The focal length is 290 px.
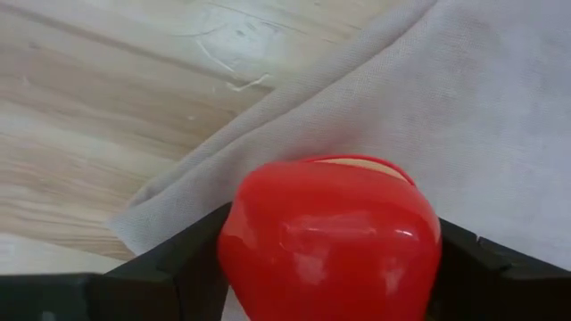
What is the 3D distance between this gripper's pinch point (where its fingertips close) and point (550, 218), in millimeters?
98

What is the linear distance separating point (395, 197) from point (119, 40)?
101 mm

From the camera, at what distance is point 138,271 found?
5.8 cm

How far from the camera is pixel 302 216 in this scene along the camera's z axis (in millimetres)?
66

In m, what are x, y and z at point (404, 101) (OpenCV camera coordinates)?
(0.040, -0.020, 0.099)

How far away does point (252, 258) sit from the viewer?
69mm

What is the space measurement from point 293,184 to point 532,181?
0.339 ft

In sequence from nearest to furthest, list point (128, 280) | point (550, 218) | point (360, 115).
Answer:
point (128, 280) < point (360, 115) < point (550, 218)

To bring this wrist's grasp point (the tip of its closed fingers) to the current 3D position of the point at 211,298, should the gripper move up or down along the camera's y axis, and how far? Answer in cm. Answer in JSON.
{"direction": "down", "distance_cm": 1.8}

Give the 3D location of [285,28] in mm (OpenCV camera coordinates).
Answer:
(0, -47, 103)

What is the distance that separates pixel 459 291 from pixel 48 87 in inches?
5.45

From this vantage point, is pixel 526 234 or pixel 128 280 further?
pixel 526 234

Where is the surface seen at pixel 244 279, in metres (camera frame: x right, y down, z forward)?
(-0.010, 0.029, 0.072)

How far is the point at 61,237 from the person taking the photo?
108mm

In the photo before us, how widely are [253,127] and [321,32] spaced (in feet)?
0.138

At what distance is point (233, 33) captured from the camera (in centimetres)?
10.1

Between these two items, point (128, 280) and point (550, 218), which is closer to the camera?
point (128, 280)

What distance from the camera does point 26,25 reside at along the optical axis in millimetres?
95

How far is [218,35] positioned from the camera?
101 mm

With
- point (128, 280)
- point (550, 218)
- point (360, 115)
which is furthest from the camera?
point (550, 218)

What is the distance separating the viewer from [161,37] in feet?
0.326

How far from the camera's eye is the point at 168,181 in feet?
0.321

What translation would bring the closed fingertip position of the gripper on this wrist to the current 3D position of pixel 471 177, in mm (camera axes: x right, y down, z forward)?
(60, -12, 1)

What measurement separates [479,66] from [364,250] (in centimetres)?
8.2

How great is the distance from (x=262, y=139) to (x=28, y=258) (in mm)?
99

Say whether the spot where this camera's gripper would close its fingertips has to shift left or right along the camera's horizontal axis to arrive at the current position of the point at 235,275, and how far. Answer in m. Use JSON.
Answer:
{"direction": "left", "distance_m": 0.024}
